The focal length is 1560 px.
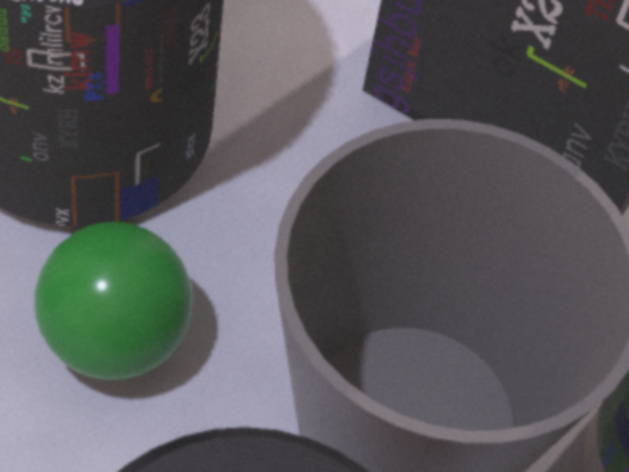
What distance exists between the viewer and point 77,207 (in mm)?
450

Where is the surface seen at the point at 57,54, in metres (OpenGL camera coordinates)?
(-0.064, 0.045, -0.393)

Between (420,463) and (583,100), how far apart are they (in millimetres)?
133

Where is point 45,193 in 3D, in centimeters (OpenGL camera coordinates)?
(-7.6, 1.2, -44.4)

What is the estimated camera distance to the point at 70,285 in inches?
16.10

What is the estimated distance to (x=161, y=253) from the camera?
41.8 centimetres

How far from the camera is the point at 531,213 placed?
408 mm

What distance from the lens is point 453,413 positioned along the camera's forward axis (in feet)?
1.442

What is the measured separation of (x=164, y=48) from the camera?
1.328 ft

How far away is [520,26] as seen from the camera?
44.1 cm

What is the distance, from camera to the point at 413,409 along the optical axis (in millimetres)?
439
